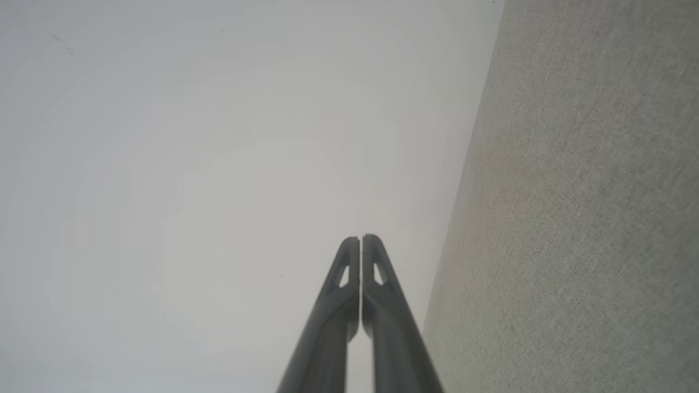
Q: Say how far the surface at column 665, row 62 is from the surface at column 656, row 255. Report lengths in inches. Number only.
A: 3.4
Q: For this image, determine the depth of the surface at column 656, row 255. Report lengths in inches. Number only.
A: 5.3
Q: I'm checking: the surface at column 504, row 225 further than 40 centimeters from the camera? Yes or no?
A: No
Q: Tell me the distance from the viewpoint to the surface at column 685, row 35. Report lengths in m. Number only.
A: 0.120
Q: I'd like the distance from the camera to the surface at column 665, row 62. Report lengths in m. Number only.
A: 0.130
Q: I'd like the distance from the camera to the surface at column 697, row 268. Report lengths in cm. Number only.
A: 11.7
